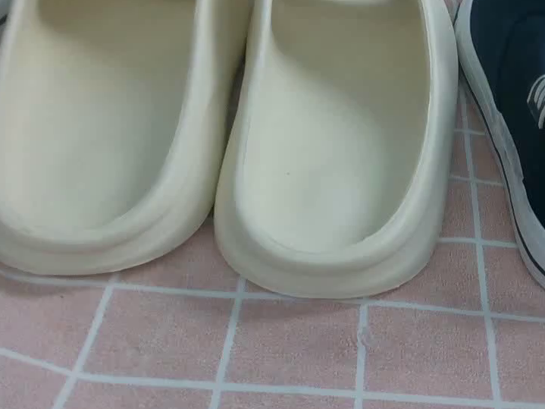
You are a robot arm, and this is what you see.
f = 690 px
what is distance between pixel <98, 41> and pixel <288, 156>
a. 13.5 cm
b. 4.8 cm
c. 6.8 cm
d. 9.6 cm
a.
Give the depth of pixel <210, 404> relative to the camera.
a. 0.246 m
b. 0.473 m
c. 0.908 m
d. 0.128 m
a.
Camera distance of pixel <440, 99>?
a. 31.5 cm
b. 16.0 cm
a.
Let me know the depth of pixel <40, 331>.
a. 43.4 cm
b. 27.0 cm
b.
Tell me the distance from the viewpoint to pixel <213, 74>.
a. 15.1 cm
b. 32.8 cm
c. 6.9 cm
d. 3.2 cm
b.
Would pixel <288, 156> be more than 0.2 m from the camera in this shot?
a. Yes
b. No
a.
